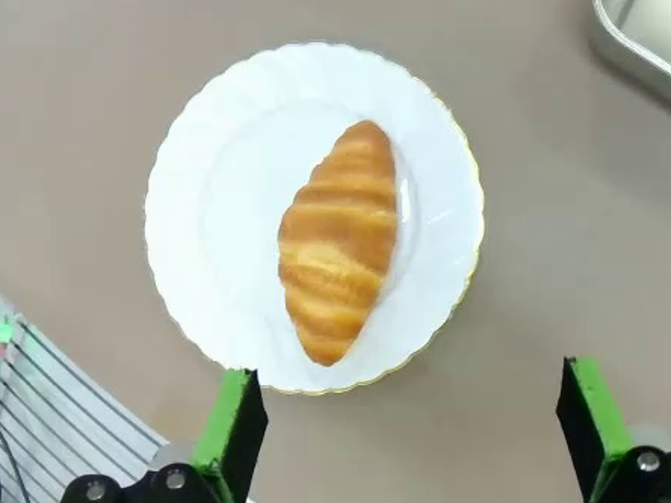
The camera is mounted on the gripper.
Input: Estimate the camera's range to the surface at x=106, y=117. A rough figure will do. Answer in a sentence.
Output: From the lens, the surface at x=106, y=117 is about 0.39 metres away.
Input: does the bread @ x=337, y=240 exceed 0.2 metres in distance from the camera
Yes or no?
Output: yes
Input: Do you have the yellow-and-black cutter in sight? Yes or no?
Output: no
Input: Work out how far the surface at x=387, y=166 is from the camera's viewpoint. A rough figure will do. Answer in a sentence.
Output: In camera coordinates, the surface at x=387, y=166 has a depth of 0.32 metres.
